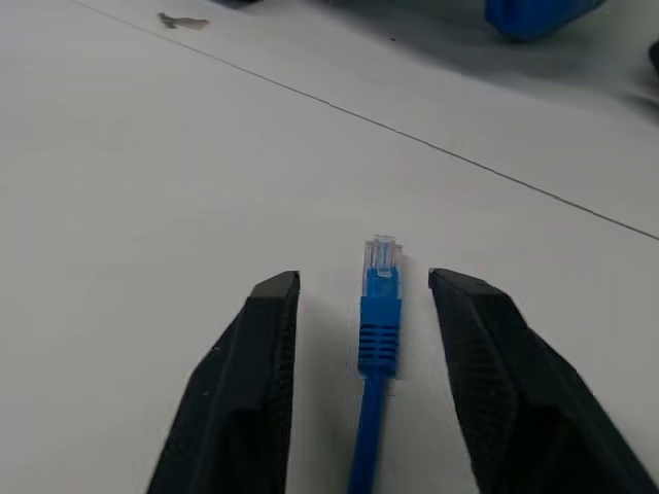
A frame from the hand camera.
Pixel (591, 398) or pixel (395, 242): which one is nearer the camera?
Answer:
pixel (591, 398)
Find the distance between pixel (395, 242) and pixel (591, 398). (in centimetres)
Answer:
7.4 centimeters
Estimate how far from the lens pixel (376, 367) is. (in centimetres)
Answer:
10.1 centimeters
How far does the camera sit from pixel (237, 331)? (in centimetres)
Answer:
7.2 centimeters
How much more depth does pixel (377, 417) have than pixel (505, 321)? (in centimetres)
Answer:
2.4 centimeters
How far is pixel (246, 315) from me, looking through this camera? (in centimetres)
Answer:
7.5 centimeters
